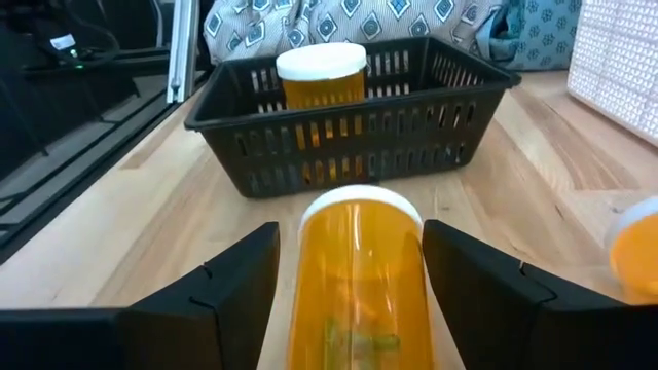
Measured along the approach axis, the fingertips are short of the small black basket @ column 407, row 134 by 6.9 cm.
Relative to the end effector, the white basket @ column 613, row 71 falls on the right.
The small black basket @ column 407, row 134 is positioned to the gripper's right.
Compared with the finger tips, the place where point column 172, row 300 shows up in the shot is lower.
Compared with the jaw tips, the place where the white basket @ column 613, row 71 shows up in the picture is higher.
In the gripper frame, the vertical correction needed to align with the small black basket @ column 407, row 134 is 2.1 cm up.
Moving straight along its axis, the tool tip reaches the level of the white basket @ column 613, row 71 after 12.4 cm.
